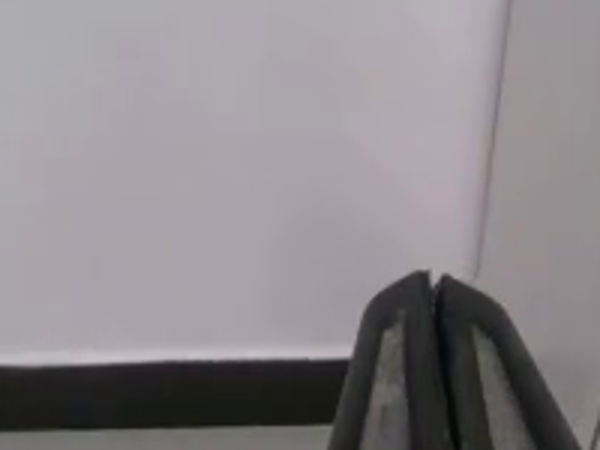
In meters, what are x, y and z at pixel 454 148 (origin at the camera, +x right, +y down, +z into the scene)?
(0.118, -0.056, 0.753)

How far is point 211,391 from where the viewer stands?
85.1 cm

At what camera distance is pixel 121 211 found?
0.770 metres

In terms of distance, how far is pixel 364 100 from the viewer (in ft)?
2.400

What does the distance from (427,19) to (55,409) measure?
452mm

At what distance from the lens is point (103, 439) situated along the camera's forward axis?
86.7cm

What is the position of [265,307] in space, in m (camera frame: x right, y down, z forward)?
(-0.028, 0.071, 0.822)

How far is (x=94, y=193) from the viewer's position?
762 millimetres

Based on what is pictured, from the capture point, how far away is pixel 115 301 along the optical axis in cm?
81.1

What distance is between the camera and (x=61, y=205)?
2.512 feet

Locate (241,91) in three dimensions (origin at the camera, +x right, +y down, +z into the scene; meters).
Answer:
(-0.041, -0.093, 0.725)

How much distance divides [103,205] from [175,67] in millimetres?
126

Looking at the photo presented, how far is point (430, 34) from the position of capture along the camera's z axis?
70.8 cm

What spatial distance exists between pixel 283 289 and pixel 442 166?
167 millimetres

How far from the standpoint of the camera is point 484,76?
2.364 ft
